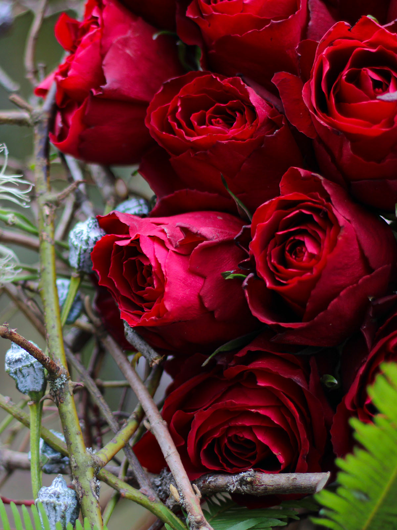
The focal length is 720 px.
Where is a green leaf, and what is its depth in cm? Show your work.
Location: (233, 344)
Edge pixels: (201, 365), (261, 330)
Size in pixels = √((261 - 201)² + (365 - 330)²) = 69 px
Physical size ≈ 2.0 cm
Depth = focal length · physical size / size in pixels = 720 · 2.0 / 69 = 20.9 cm
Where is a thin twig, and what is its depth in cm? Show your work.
Location: (110, 422)
Edge pixels: (66, 347), (155, 498)
Size in pixels = √((155 - 66)² + (498 - 347)²) = 175 px
Physical size ≈ 5.4 cm
Depth = focal length · physical size / size in pixels = 720 · 5.4 / 175 = 22.2 cm
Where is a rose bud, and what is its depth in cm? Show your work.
Location: (245, 414)
Edge pixels: (134, 446), (326, 401)
Size in pixels = √((326 - 134)² + (446 - 401)²) = 197 px
Physical size ≈ 5.4 cm
Depth = focal length · physical size / size in pixels = 720 · 5.4 / 197 = 19.7 cm
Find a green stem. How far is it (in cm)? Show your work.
Location: (56, 327)
Edge pixels: (53, 86), (91, 524)
Size in pixels = √((91 - 53)² + (524 - 86)²) = 440 px
Physical size ≈ 13.3 cm
Depth = focal length · physical size / size in pixels = 720 · 13.3 / 440 = 21.8 cm
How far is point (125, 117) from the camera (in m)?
0.234
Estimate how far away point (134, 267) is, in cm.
20.5
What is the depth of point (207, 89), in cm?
21.6
